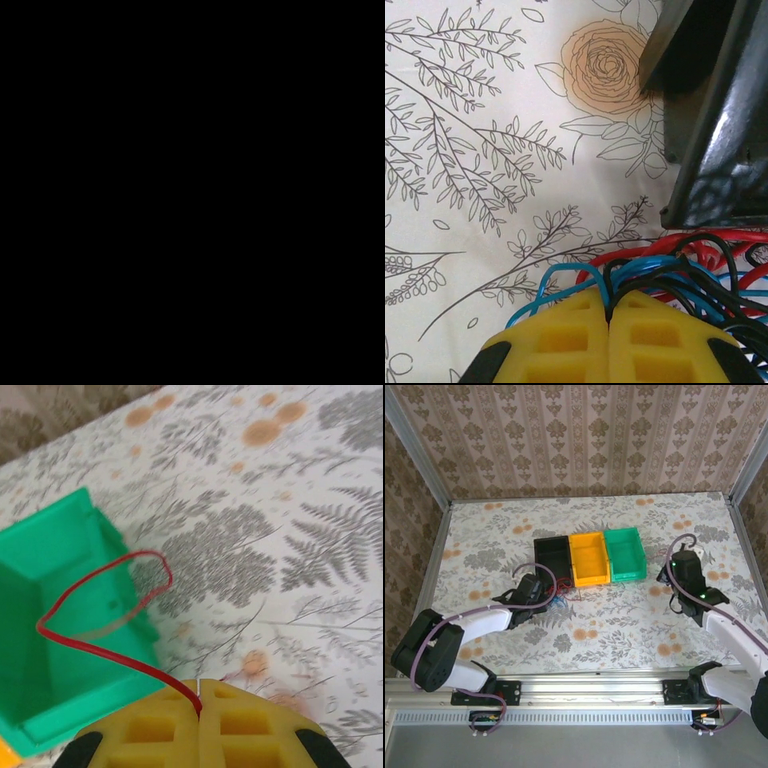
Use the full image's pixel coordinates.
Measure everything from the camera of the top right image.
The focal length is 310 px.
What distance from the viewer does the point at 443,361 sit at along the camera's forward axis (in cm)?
10.1

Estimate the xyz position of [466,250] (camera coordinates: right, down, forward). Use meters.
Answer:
(-0.037, 0.020, 0.107)

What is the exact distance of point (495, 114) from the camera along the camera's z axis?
11.4cm

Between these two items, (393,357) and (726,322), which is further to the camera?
(393,357)

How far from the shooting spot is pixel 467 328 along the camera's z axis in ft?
0.34

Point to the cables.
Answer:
(727, 267)

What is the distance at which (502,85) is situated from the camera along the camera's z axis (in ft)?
0.38

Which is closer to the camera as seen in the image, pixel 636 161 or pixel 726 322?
pixel 726 322

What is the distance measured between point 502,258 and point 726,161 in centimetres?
7.6

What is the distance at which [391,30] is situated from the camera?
116 mm

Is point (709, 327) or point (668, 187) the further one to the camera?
point (668, 187)

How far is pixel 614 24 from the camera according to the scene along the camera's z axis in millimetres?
122

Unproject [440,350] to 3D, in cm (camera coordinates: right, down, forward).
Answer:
(-4.3, 5.0, 10.2)

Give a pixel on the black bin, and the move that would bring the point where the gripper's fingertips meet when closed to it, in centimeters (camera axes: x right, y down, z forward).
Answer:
(743,119), offset (2.4, -4.9, -3.3)

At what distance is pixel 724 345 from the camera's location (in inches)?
2.31

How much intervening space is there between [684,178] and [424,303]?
0.295 feet

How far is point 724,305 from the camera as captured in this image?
8.1 centimetres

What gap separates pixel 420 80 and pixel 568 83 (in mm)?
52

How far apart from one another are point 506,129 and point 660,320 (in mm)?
81
